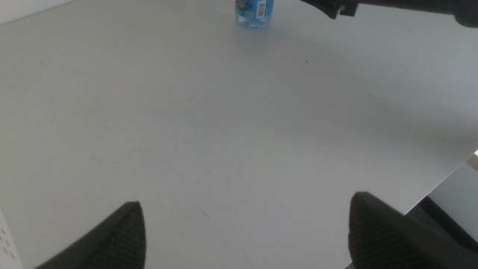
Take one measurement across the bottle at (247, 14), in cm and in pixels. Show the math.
Actual size ≈ 5.8 cm
Opposite edges: (235, 14), (271, 14)
Size in the image = 271 - 235 = 36 px
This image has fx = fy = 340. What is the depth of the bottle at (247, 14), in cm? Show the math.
Depth = focal length · actual size / size in the image = 340 · 5.8 / 36 = 54.8 cm
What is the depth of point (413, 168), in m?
0.430
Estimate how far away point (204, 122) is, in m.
0.460
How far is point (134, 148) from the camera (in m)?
0.434
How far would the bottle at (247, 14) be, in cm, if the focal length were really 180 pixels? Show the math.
Depth = focal length · actual size / size in the image = 180 · 5.8 / 36 = 29.0 cm
